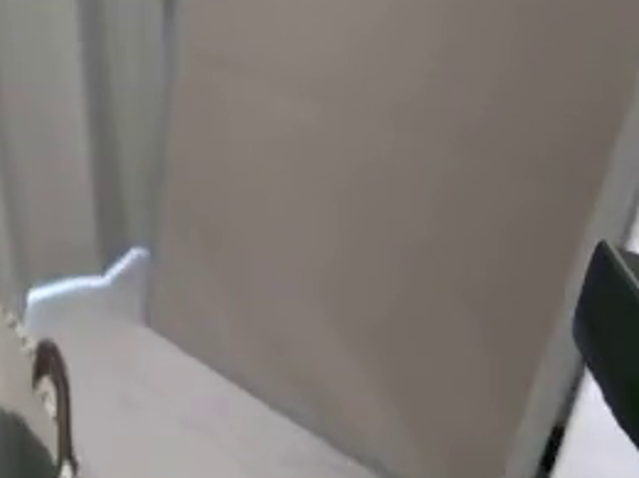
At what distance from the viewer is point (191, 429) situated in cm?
133.8

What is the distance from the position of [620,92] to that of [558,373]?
35.9cm

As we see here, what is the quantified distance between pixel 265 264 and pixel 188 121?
11.31 inches

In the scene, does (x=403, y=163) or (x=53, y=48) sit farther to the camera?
(x=53, y=48)

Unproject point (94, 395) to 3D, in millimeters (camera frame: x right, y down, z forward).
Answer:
(-408, 285, 1392)

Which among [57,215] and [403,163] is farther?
[57,215]

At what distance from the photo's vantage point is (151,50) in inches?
60.03

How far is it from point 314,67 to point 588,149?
41.6 cm

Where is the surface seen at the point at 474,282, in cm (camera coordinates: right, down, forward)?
(20.5, 6.0, 109.5)

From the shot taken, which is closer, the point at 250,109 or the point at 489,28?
the point at 489,28

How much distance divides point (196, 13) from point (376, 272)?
51.8 centimetres

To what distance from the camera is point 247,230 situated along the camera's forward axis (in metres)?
1.35

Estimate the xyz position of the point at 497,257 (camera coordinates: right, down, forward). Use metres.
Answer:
(0.227, 0.026, 1.067)

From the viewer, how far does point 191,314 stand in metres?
1.51

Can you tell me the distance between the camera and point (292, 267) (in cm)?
130.4

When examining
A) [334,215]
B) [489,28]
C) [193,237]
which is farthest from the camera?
[193,237]

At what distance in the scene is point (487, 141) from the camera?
3.398 ft

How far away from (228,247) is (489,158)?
0.53 m

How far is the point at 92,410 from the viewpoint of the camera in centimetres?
135.3

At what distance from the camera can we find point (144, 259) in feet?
5.84

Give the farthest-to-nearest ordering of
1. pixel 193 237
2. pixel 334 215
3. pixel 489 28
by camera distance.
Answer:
pixel 193 237 → pixel 334 215 → pixel 489 28

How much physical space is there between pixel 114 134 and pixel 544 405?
3.240 feet

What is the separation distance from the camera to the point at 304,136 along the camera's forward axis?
122.6 cm
